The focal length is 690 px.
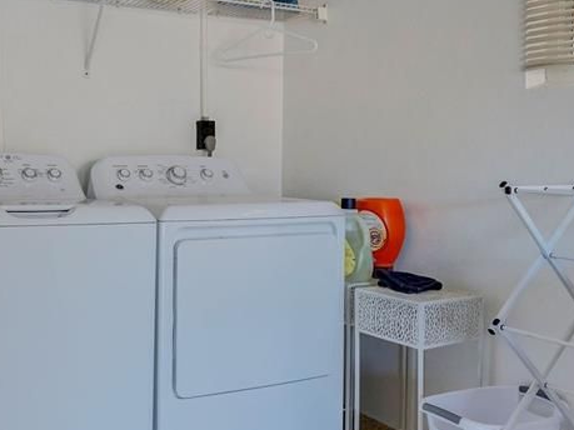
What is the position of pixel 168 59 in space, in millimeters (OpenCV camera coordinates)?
(-496, -644, 2828)

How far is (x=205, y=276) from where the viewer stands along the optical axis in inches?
81.4

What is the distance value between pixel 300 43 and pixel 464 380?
5.17 feet

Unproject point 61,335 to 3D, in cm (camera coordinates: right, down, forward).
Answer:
(-61, 33, 182)

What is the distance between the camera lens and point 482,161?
7.67 ft

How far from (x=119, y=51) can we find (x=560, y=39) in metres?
1.55

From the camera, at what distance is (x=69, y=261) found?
5.97 feet

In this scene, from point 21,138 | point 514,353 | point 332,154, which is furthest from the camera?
point 332,154

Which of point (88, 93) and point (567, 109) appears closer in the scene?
point (567, 109)

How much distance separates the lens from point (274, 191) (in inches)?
126

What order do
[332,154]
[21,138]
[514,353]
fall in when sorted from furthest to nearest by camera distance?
[332,154], [21,138], [514,353]

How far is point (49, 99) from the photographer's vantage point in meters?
2.51

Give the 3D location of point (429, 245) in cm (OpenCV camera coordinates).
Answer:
(48, 11, 252)

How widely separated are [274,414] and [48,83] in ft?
4.73

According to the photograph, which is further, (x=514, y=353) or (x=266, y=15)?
(x=266, y=15)

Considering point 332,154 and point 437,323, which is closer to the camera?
point 437,323

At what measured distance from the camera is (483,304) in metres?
2.31

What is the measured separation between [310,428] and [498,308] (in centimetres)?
71

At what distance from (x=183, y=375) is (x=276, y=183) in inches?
53.1

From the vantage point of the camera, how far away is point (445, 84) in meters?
2.45

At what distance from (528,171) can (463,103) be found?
0.34 m

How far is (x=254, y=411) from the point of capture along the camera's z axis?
218 cm

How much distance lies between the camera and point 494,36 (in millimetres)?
2300
